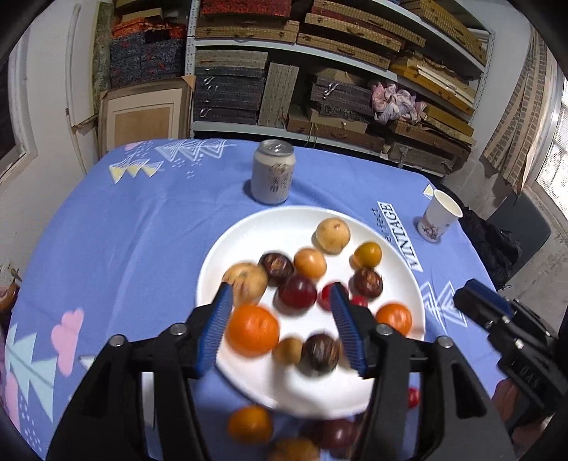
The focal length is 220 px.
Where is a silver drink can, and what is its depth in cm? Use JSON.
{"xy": [275, 159], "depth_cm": 29.7}
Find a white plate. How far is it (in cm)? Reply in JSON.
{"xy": [338, 394], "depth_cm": 15.8}
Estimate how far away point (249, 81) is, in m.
0.977
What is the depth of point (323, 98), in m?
1.037
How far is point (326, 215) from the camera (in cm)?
30.5
